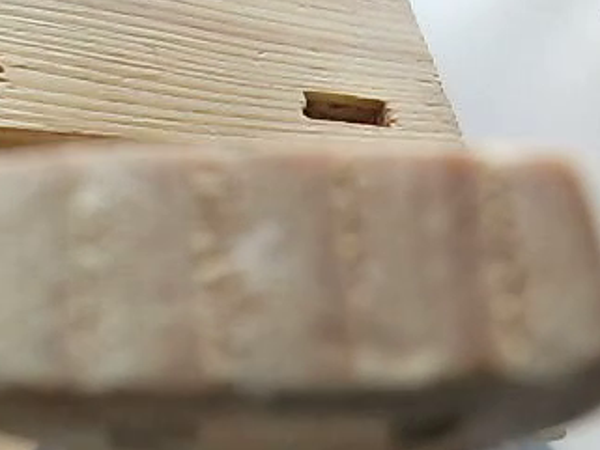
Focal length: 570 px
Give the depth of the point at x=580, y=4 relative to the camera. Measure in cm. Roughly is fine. 39 centimeters
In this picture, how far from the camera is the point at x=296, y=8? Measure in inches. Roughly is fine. 9 inches
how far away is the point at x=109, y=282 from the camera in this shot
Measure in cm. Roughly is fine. 4 centimeters
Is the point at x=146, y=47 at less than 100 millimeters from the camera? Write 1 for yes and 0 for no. 0
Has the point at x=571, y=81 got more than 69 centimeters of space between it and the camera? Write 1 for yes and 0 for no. 0
